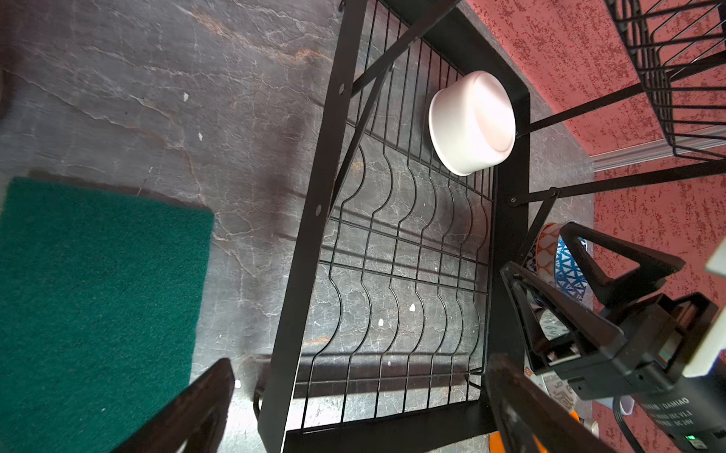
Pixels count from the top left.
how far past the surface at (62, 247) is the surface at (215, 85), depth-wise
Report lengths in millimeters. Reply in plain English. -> By about 58 millimeters.
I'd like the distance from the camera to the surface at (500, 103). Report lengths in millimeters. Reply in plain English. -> Maybe 301 millimeters.
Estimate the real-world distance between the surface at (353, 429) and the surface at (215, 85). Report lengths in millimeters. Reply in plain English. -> Roughly 294 millimeters.
